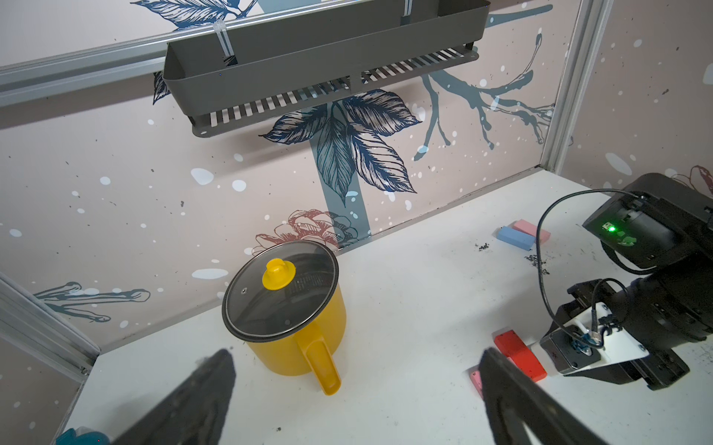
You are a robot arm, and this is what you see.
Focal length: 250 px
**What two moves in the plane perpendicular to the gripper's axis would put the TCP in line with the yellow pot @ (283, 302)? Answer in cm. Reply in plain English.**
The gripper should go 9.6 centimeters to the left and 15.9 centimeters down.

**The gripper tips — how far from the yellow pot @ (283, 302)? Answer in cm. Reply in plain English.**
Distance is 26.6 centimeters.

